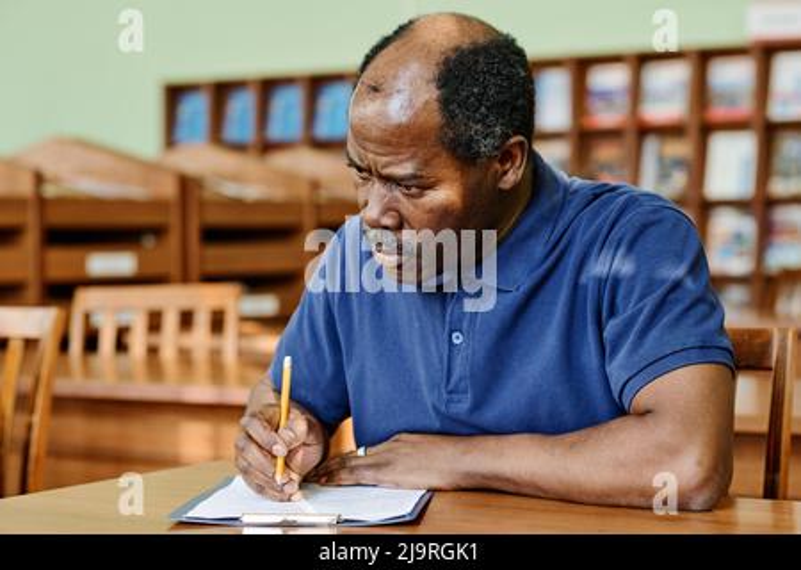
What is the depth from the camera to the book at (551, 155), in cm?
805.5
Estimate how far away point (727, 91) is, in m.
7.44
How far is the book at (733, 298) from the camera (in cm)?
767.6
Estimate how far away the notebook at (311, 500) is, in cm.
132.0
